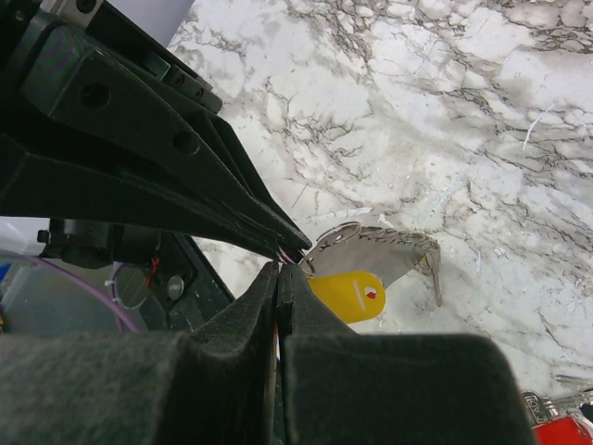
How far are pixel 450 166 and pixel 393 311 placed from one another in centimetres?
13.5

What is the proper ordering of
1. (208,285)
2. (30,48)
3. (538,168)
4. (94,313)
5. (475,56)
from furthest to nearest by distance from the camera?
(94,313)
(208,285)
(475,56)
(538,168)
(30,48)

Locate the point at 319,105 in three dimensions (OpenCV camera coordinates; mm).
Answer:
(23, -131, 400)

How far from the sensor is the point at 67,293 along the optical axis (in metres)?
0.606

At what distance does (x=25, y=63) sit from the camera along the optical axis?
0.090 m

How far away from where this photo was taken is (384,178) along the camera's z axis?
13.49 inches

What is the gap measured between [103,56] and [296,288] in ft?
0.266

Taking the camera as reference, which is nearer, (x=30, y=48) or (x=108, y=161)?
(x=30, y=48)

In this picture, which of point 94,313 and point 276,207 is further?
point 94,313

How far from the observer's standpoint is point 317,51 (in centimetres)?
41.7

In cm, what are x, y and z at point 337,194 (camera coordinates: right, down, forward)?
(4.0, -3.0, 36.7)

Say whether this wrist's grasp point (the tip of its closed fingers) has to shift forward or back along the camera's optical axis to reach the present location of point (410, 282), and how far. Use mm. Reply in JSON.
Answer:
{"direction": "forward", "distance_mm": 163}

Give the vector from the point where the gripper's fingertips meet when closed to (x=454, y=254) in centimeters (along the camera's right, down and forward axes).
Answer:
(13.5, 0.6, 14.8)

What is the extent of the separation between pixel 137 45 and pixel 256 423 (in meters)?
0.133

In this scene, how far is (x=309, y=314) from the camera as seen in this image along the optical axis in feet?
0.297

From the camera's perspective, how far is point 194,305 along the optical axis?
446 mm

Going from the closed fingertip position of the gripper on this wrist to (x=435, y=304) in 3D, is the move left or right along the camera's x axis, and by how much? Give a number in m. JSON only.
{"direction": "right", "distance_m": 0.119}

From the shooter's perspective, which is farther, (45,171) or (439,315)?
(439,315)

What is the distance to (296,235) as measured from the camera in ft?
0.541

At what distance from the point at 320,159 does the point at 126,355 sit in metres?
0.364

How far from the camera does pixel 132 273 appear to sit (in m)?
0.525

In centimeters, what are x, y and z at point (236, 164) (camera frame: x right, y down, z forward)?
(-2.9, -2.9, 17.5)

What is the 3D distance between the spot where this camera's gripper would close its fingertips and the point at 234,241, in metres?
0.023

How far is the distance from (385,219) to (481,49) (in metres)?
0.170

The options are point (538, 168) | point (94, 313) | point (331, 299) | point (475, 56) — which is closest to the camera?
point (331, 299)

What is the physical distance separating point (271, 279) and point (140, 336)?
8.6cm

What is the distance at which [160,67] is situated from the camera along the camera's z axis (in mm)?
138
